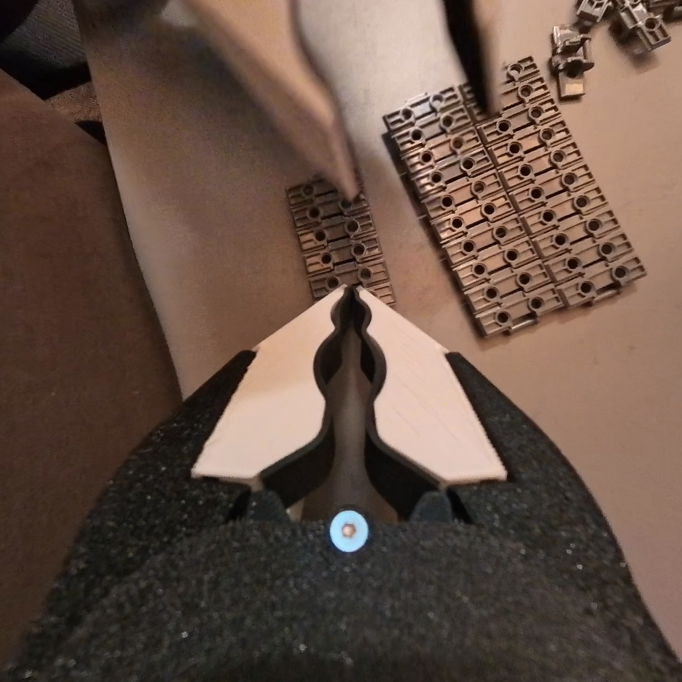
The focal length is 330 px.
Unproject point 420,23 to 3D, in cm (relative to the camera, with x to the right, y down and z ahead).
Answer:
(4.2, -16.8, 16.1)

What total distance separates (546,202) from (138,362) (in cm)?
20.6

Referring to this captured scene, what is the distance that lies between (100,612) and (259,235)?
0.500 feet

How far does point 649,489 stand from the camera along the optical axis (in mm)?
141

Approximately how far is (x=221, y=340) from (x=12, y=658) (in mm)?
124

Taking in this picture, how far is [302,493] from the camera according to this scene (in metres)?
0.075

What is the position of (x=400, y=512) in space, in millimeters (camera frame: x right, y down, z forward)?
(15, 43, 85)

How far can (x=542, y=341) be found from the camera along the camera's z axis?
149 mm

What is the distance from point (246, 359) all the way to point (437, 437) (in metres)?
0.055

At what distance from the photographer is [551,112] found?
0.478 feet

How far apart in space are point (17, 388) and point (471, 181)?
0.700 feet

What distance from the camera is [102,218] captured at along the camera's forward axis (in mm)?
170

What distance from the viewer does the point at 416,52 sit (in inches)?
6.34

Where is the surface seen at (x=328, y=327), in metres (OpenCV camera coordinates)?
(-0.004, -0.005, 0.107)

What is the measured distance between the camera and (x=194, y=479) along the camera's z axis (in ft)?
0.219

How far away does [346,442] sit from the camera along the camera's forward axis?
0.160 meters

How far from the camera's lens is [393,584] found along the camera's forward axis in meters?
0.048

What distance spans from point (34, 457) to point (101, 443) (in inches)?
0.81
